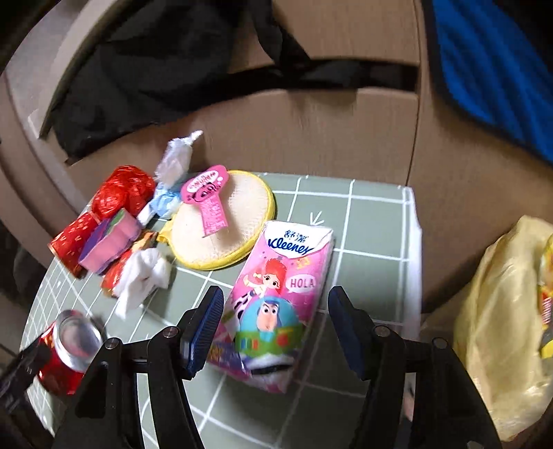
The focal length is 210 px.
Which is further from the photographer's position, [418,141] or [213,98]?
[213,98]

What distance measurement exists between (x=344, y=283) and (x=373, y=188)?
9.3 cm

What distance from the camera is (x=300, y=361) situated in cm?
11.3

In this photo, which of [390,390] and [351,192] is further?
[351,192]

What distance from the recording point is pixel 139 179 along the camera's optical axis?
234mm

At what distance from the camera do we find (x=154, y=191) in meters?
0.246

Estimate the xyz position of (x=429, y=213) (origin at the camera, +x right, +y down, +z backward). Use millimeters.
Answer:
(175, -22, -196)

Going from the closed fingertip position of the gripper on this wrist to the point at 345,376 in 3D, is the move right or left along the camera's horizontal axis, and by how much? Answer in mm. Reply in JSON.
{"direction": "right", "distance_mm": 40}

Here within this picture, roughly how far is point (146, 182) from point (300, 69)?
0.227 meters

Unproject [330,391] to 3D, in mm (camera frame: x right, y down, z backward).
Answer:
(32, 93, -96)

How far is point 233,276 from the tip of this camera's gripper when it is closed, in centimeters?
4.8

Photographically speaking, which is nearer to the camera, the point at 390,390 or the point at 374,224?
the point at 390,390

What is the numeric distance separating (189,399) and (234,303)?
0.081 m

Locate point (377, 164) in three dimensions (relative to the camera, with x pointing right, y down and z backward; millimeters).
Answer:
(98, -66, -181)

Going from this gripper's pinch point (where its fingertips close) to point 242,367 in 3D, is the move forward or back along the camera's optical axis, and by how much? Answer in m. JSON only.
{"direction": "back", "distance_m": 0.033}

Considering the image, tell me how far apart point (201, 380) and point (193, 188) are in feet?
0.545

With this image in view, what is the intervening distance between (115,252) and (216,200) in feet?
0.447

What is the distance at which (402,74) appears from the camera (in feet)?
0.362

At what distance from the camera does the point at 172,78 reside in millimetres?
154

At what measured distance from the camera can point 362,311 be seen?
0.285 feet

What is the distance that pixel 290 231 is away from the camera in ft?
0.482

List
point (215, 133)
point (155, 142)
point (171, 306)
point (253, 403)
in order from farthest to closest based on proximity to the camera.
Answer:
1. point (155, 142)
2. point (215, 133)
3. point (171, 306)
4. point (253, 403)

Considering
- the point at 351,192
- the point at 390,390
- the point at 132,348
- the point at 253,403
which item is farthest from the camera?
the point at 351,192

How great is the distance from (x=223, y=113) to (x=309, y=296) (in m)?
0.193

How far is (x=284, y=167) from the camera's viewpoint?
8.76 inches

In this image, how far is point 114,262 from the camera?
0.195 m

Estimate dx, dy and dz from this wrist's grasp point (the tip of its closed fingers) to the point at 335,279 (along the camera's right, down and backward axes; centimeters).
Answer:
(4.1, -0.4, -1.3)
